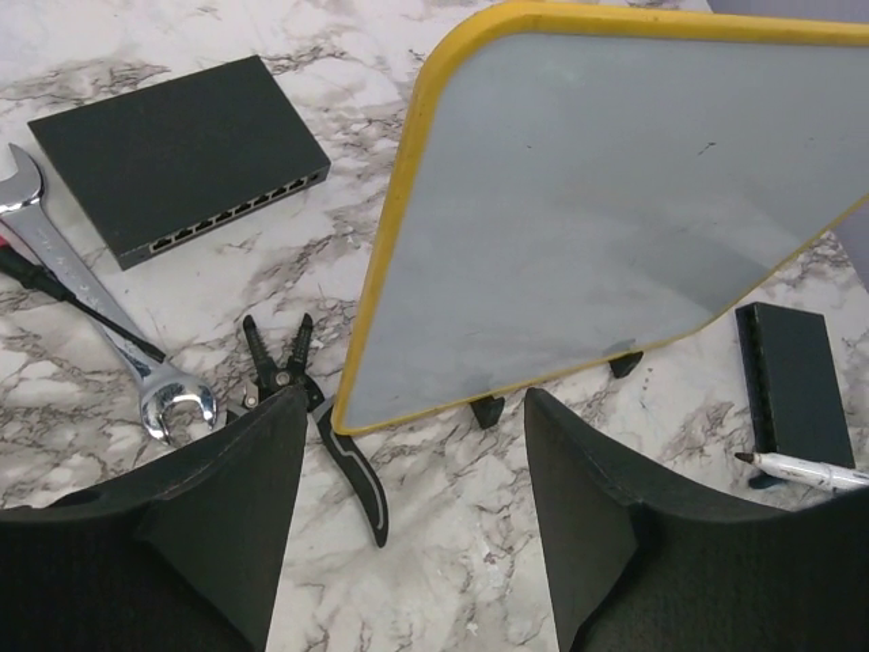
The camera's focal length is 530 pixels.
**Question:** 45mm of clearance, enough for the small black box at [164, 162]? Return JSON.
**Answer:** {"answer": false}

